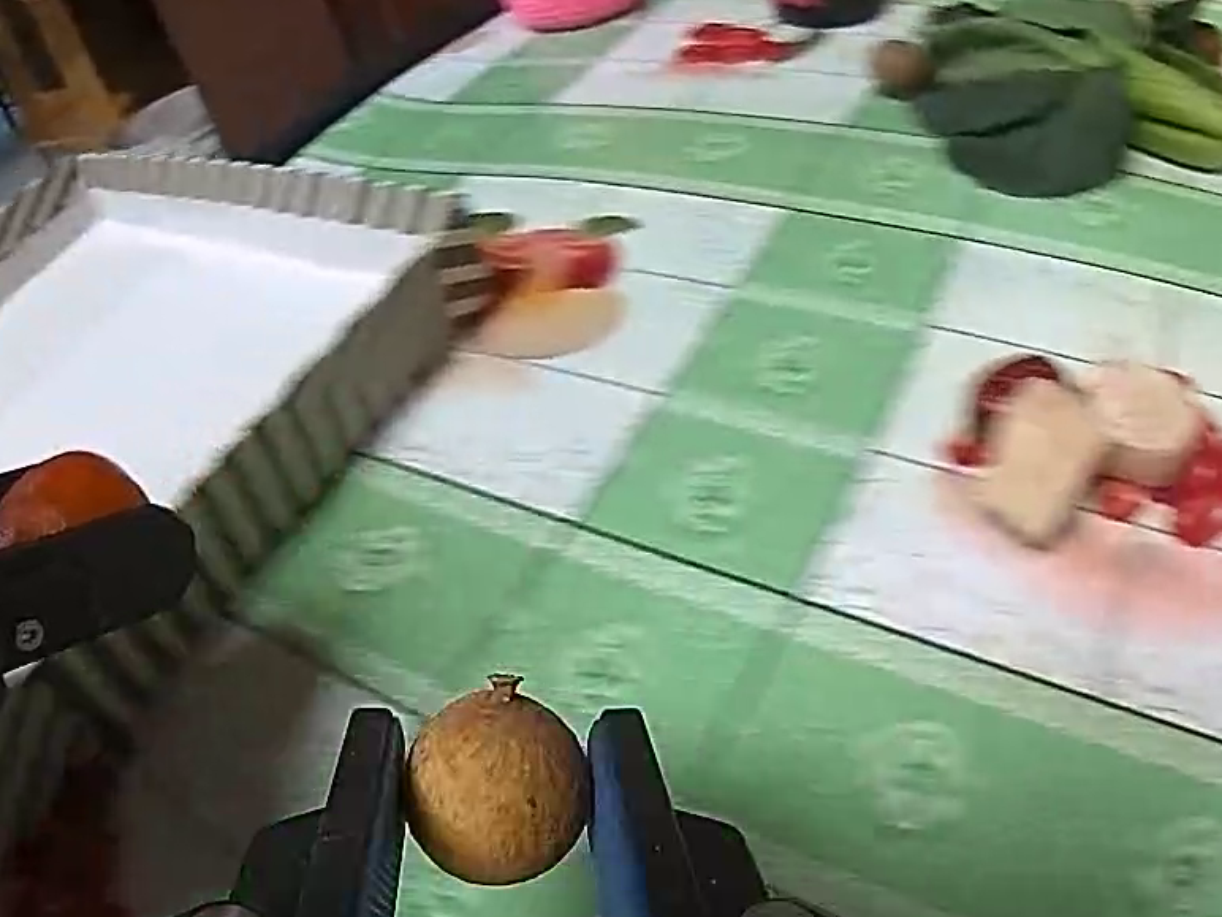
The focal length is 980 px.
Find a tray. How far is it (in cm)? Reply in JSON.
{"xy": [216, 285], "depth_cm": 35.2}
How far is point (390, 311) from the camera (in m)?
0.27
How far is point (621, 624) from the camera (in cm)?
20.9
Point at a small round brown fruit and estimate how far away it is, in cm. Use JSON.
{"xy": [493, 797], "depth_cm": 10.6}
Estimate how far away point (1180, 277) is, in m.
0.23
